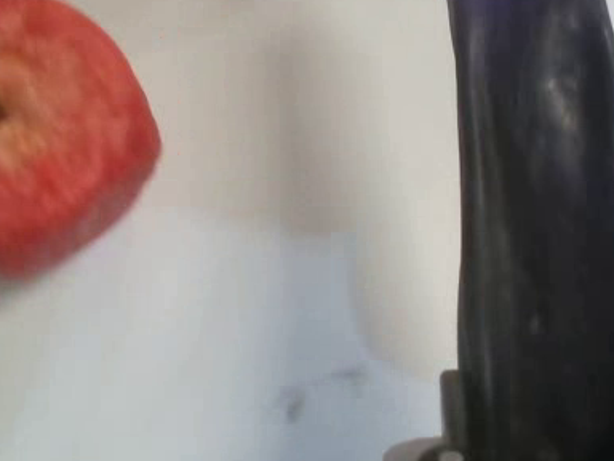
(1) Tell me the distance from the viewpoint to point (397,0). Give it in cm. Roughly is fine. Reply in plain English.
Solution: I'd estimate 32 cm.
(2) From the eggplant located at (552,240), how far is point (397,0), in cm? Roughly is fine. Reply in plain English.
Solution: Approximately 18 cm.
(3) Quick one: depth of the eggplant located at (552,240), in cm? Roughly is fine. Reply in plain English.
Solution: 16 cm, roughly.
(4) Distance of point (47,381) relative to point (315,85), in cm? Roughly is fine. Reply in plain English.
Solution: About 12 cm, straight-line.
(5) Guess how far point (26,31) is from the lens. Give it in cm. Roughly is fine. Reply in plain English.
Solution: About 25 cm.
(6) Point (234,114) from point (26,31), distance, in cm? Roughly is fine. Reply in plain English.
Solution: It comes to 8 cm.
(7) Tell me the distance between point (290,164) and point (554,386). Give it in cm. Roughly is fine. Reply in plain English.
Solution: Straight line: 16 cm.
